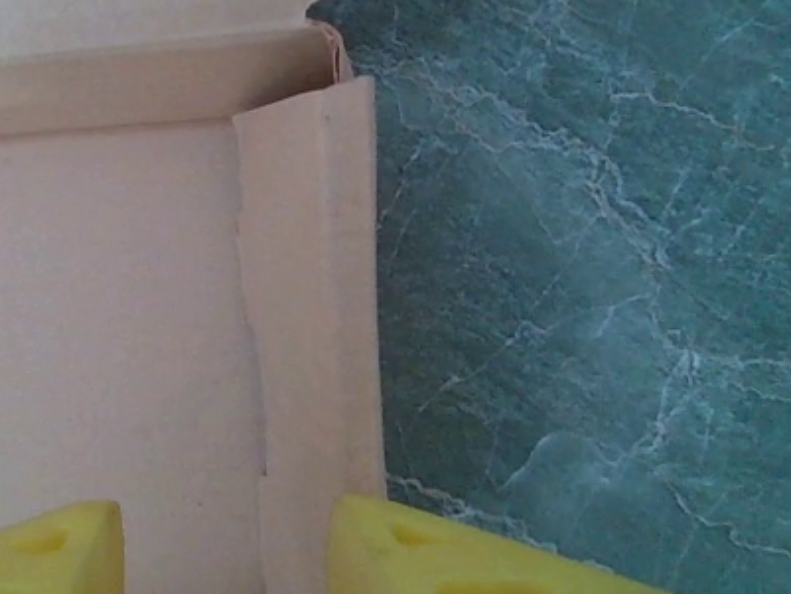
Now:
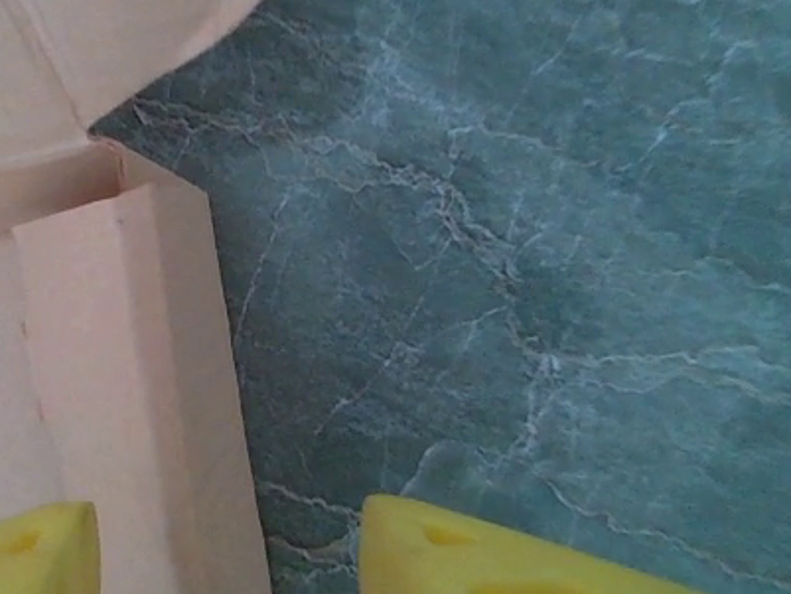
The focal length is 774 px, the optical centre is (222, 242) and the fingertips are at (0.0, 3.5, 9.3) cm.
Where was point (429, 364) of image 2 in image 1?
[555, 347]
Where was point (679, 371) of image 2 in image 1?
out of view
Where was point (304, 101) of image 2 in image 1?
[452, 45]
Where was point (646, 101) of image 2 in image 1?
out of view
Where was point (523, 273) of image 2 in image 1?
[674, 260]
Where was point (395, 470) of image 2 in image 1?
[502, 458]
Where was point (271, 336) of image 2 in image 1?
[384, 301]
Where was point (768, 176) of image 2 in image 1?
out of view
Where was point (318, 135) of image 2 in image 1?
[463, 84]
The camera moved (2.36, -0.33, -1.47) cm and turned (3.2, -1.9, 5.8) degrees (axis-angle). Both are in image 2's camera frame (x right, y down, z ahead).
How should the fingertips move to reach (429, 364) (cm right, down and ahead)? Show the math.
Same point in image 1: (555, 347)
Lens distortion: small
Corrected for the turn = (555, 347) rotated by (-3.2, 1.9, -5.8) degrees = (600, 357)
Shift in x = 600 - 429 = 171 px
Pixels from centre = 600 - 222 = 378 px
Depth = (focal length × move right - pixels from centre × move ahead) / shift = (774 × 2.36 - 378 × (-1.47)) / 171 = (1826.64 - (-555.66)) / 171 = 2382.3 / 171 = 13.9 cm
Right of the camera = (x - centre x) × depth / focal length = (429 - 222) × 13.9 / 774 = 3.7 cm
Down from the camera = (y - centre y) × depth / focal length = (364 - 242) × 13.9 / 774 = 2.2 cm
Offset = (right, down, depth) - fingertips = (3.7, 2.2, 13.9) - (0.0, 3.5, 9.3) = (3.7, -1.3, 4.6) cm
Between the fingers? no
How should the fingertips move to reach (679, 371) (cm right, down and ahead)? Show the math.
Same point in image 1: out of view, so can't triangulate
Depth by eye ≈ 12.8 cm
Right of the camera = (x - centre x) × depth / focal length = (679 - 222) × 12.8 / 774 = 7.6 cm
Down from the camera = (y - centre y) × depth / focal length = (371 - 242) × 12.8 / 774 = 2.1 cm
Offset = (right, down, depth) - fingertips = (7.6, 2.1, 12.8) - (0.0, 3.5, 9.3) = (7.6, -1.4, 3.5) cm
Between the fingers? no
